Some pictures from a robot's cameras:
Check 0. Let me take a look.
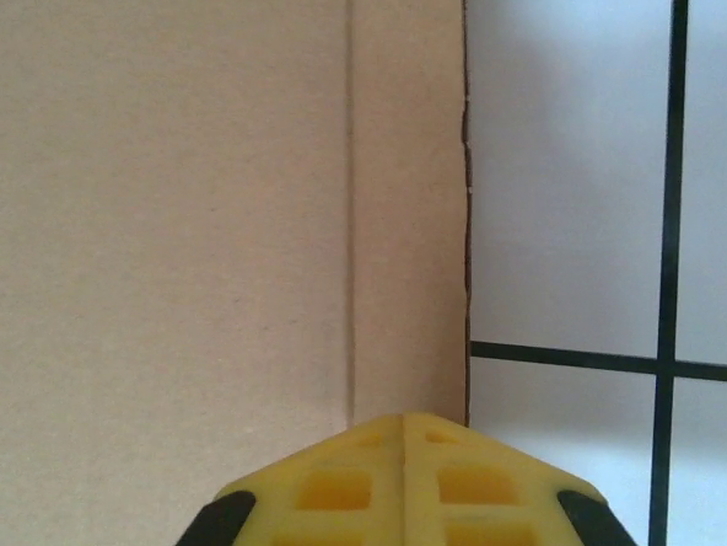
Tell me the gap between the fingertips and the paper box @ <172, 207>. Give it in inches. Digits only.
3.9

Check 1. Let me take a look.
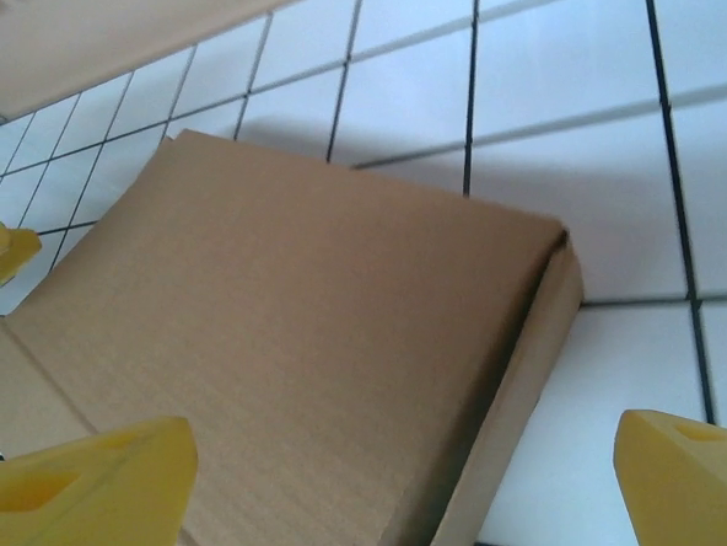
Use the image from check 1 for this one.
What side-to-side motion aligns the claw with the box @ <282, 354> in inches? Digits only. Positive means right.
-1.8

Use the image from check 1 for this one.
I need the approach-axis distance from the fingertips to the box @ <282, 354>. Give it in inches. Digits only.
3.5

